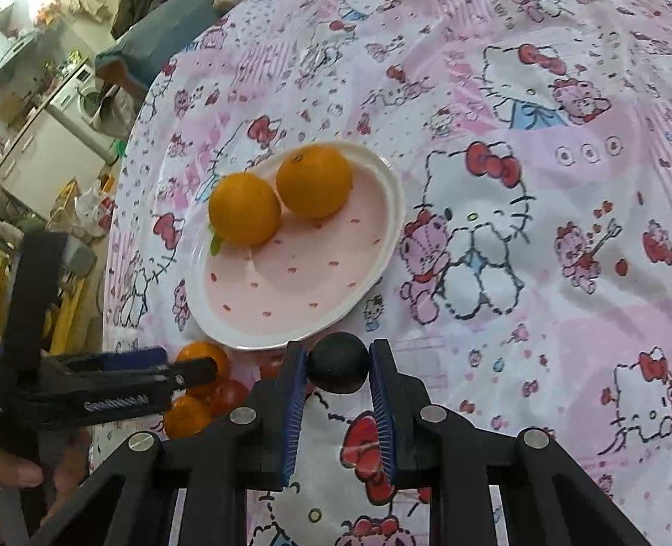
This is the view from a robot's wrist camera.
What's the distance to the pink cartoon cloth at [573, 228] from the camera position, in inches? 7.2
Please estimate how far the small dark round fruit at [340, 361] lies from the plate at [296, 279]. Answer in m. 0.158
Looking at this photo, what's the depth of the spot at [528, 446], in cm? 6.0
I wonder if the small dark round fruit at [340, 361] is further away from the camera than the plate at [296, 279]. nope
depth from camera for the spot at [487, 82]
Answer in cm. 26.2
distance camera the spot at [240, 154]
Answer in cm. 36.4
